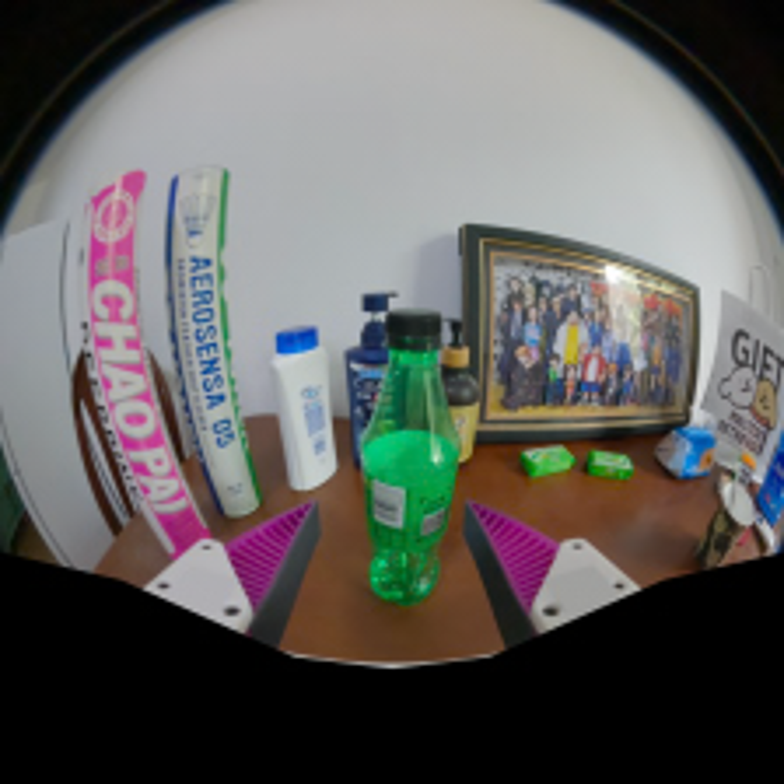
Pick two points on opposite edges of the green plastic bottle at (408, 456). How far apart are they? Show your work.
True size ≈ 5.6 cm
Endpoints: (362, 456), (456, 456)
Size in the image = 456 − 362 = 94 px
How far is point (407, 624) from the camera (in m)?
0.210
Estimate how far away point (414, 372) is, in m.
0.163
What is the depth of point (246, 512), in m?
0.332
